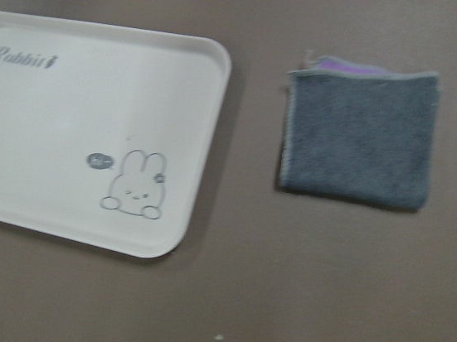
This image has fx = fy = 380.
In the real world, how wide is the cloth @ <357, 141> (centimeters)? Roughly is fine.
12 centimeters.
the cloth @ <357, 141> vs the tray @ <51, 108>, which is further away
The tray.
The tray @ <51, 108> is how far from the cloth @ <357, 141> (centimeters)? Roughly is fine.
30 centimeters.
